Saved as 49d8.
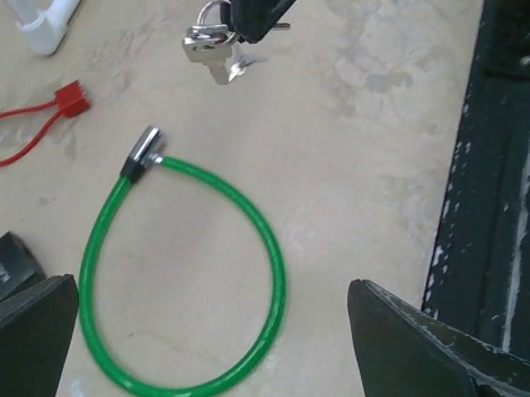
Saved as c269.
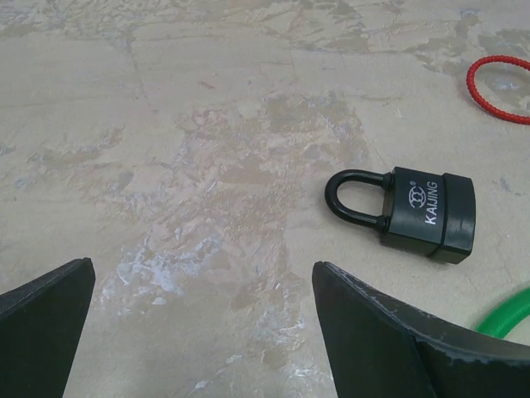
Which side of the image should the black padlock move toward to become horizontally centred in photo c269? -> left
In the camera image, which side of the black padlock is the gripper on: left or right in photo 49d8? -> right
